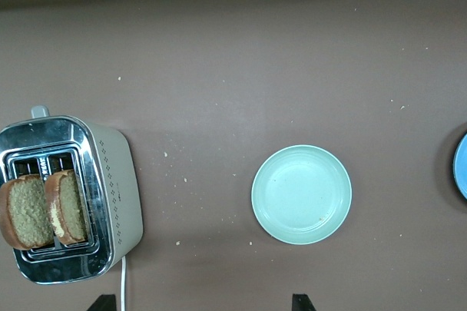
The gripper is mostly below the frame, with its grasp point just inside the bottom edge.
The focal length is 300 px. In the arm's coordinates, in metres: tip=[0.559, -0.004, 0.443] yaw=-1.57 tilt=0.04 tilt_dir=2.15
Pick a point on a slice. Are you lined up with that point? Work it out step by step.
Slice: pixel (25, 226)
Spot straight below the gripper: (225, 194)
Gap right in the picture ≈ -0.272 m
Gap up in the picture ≈ -0.013 m
Picture right, in the arm's axes = (cos(yaw), sin(yaw)) = (cos(-1.57), sin(-1.57)) = (0.001, -1.000)
Picture up, in the arm's axes = (-sin(yaw), cos(yaw)) = (1.000, 0.001)
Move = gap right * picture right + gap up * picture up = -0.272 * (0.001, -1.000) + (-0.013) * (1.000, 0.001) = (-0.013, 0.272) m
Goal = tip + move = (0.559, -0.004) + (-0.013, 0.272) = (0.546, 0.268) m
Length of the move = sqrt((-0.013)^2 + 0.272^2) = 0.272 m
Lined up (within 0.02 m)? 0.272 >= 0.02, so no
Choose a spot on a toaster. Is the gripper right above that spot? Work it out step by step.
Toaster: pixel (44, 145)
Spot straight below the gripper: (225, 194)
Gap right in the picture ≈ -0.251 m
Gap up in the picture ≈ 0.099 m
Picture right, in the arm's axes = (cos(yaw), sin(yaw)) = (cos(-1.57), sin(-1.57)) = (0.001, -1.000)
Picture up, in the arm's axes = (-sin(yaw), cos(yaw)) = (1.000, 0.001)
Move = gap right * picture right + gap up * picture up = -0.251 * (0.001, -1.000) + 0.099 * (1.000, 0.001) = (0.099, 0.251) m
Goal = tip + move = (0.559, -0.004) + (0.099, 0.251) = (0.658, 0.247) m
Length of the move = sqrt(0.099^2 + 0.251^2) = 0.270 m
Lined up (within 0.02 m)? 0.270 >= 0.02, so no
